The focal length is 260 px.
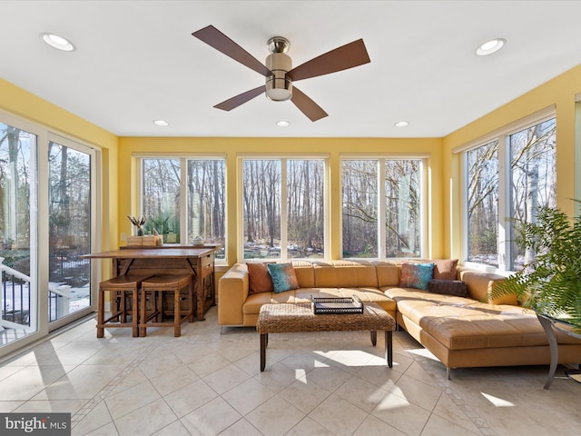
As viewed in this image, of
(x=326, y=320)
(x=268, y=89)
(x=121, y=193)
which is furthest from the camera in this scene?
(x=121, y=193)

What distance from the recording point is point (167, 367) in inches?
88.8

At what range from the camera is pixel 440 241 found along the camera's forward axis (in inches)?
159

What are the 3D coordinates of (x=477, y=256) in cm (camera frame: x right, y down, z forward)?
(261, 54, 359)

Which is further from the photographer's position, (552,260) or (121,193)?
(121,193)

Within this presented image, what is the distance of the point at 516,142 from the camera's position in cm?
297

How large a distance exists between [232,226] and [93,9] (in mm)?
2835

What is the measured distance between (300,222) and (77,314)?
10.7ft

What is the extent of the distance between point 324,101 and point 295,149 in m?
1.28

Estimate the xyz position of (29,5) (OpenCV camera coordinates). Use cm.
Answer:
(-154, -125, 152)

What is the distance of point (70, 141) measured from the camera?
3225 mm

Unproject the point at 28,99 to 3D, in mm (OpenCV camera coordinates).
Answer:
(-2608, -1180, 2561)

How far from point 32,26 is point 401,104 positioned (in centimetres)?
314

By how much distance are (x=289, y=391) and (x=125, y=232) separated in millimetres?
3382

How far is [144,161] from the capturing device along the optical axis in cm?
409

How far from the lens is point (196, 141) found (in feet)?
13.0

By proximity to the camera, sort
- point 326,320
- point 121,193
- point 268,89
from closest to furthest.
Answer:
point 268,89 → point 326,320 → point 121,193

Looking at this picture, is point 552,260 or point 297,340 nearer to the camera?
point 552,260

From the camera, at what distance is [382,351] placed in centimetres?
252

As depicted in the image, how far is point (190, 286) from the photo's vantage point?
331 cm

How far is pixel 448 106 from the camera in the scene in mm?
2918

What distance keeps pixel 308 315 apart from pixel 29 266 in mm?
2941
